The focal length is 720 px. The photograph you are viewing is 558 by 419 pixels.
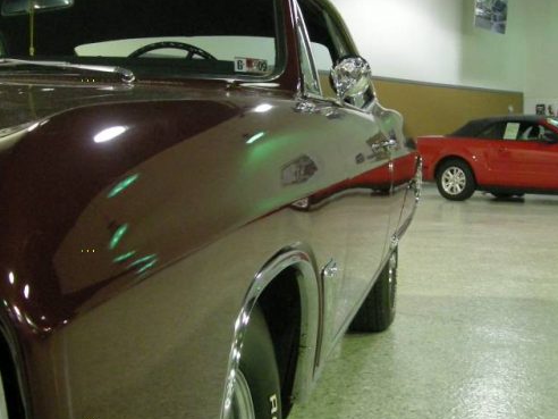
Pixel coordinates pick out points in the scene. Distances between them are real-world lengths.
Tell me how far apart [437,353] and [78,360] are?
2.34m

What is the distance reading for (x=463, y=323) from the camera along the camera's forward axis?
329 centimetres

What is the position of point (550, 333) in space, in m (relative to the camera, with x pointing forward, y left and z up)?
(3.13, -1.19, -0.54)

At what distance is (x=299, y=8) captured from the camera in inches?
77.2

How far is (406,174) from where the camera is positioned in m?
2.89

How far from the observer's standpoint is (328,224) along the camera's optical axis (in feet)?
4.85

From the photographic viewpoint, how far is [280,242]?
1.14 metres

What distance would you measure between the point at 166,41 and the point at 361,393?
4.26ft

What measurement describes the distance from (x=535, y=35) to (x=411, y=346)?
1297 centimetres

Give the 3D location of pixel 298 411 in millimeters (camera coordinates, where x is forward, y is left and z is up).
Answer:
(2251, -62, -625)

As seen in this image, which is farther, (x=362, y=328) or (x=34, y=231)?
(x=362, y=328)

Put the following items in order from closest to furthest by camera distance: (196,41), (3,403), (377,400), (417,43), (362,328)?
(3,403), (196,41), (377,400), (362,328), (417,43)

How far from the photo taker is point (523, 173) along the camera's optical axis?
8.98 m

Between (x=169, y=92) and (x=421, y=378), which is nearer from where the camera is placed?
(x=169, y=92)

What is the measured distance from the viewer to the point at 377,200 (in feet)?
6.95

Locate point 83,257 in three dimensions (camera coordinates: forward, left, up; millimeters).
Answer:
(705, 188, -46)

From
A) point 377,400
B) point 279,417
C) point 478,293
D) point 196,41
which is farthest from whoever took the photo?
point 478,293

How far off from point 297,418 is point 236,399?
45.1 inches

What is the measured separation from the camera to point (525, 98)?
14.5 meters

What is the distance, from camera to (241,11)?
1.88 meters

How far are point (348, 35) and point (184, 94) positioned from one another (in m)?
1.67

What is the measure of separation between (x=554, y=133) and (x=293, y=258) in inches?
333

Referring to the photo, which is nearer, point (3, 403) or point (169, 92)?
point (3, 403)
